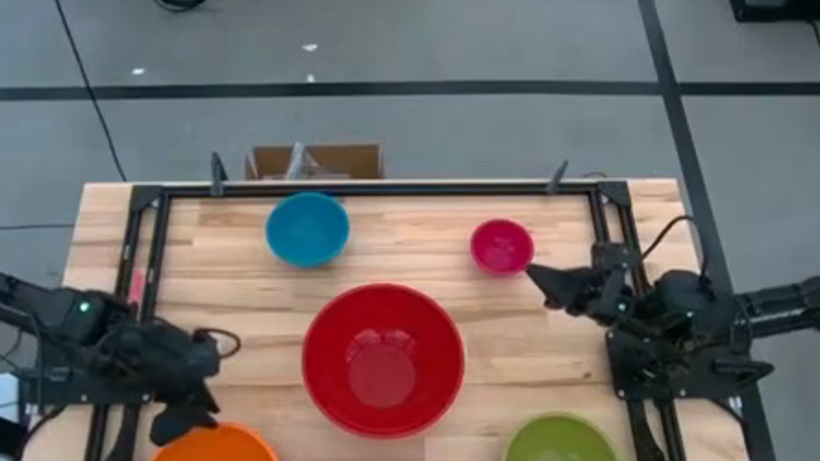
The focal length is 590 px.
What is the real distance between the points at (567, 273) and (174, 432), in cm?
56.4
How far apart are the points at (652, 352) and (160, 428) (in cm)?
73.1
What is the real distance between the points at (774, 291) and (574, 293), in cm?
28.7
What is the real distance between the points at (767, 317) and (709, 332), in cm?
8.2
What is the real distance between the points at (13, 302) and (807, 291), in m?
1.040
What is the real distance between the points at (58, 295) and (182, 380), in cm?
19.2
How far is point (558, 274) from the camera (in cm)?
80.4
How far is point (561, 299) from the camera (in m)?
0.796
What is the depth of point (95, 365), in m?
0.891
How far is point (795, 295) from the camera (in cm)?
80.0
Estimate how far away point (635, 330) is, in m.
0.811
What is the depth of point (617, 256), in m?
0.788
